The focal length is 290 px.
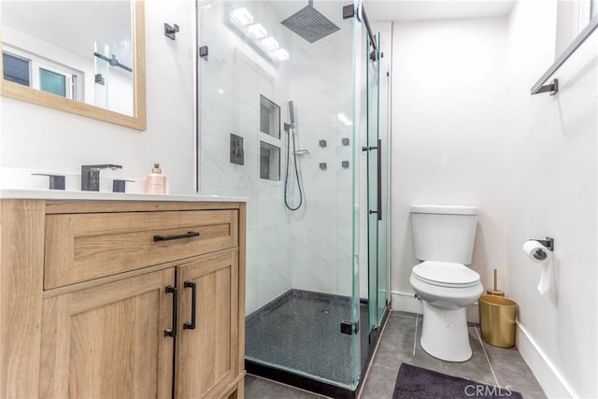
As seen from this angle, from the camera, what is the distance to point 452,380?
1453mm

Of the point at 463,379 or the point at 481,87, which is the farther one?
the point at 481,87

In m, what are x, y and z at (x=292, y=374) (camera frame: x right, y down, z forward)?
(-0.03, 0.86, 1.41)

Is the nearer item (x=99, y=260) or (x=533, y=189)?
(x=99, y=260)

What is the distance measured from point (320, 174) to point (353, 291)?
0.95 m

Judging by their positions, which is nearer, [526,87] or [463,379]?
[463,379]

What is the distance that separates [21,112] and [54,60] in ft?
0.76

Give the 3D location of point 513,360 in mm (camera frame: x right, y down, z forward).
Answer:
(1226, 918, 1643)

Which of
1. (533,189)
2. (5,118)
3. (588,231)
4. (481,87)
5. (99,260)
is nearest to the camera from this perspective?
(99,260)

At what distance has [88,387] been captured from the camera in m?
0.63

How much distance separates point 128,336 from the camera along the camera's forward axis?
71 cm

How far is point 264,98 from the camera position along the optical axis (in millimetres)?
2141

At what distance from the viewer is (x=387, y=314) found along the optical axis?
7.37 ft

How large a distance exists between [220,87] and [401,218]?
65.9 inches

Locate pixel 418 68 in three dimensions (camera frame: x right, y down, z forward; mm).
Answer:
(961, -1055, 2318)

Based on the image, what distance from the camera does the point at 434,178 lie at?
2.28 metres

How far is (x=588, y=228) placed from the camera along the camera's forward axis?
108 cm

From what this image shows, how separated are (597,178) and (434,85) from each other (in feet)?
4.93

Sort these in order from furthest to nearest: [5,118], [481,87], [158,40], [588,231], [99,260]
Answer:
[481,87] → [158,40] → [588,231] → [5,118] → [99,260]

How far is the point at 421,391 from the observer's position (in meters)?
1.37

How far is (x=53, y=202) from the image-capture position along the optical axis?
0.57 meters

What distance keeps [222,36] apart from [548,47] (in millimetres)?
1800

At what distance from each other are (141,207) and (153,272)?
18cm
